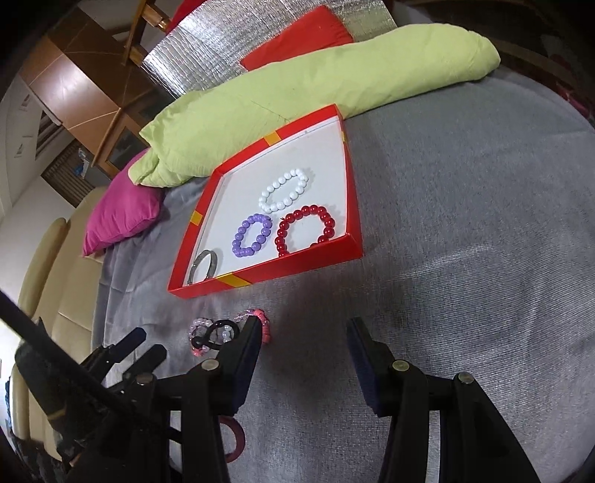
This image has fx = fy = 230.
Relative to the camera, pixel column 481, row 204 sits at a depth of fourteen centimetres.
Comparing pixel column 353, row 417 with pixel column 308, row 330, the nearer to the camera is pixel column 353, row 417.
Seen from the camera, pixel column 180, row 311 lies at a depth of twenty-nine centimetres.
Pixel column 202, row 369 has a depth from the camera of seven centimetres.
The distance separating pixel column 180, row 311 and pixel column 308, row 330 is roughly twenty-one centimetres.
